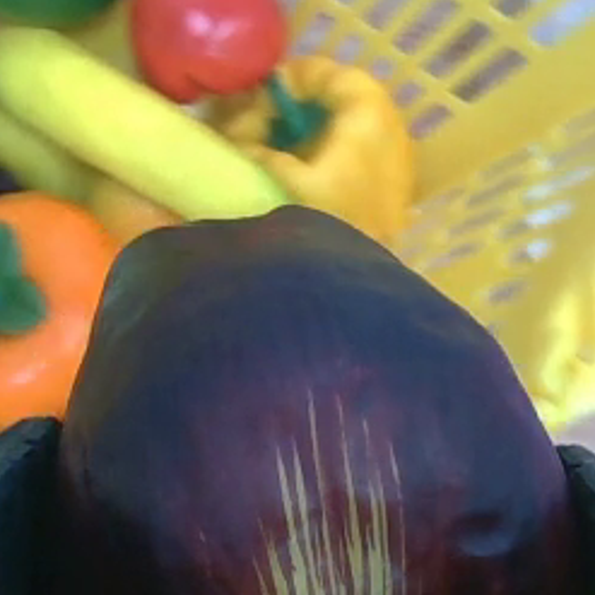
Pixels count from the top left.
**Question:** is the yellow pepper at pixel (326, 126) thinner than 5.4 cm across
**Answer:** No

**Question:** Looking at this photo, what's the depth of the yellow pepper at pixel (326, 126)?
**Answer:** About 36.2 cm.

